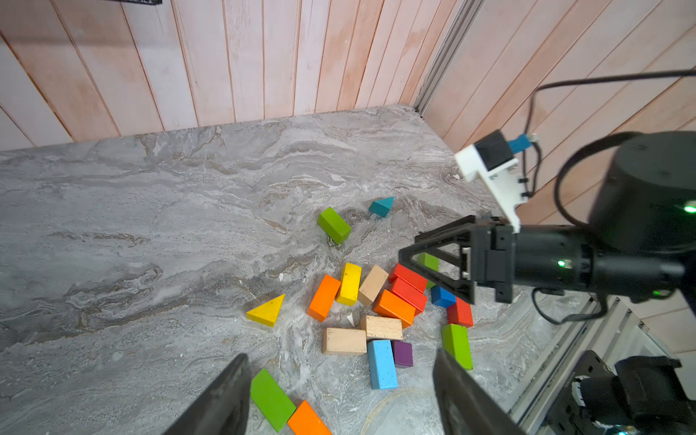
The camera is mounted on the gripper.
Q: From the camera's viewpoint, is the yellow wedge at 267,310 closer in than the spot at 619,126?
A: yes
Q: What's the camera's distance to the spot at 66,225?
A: Around 35.3 centimeters.
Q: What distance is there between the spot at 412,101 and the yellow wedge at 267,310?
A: About 78.9 centimeters apart.
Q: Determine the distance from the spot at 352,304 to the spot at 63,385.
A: Looks like 35.3 centimeters.
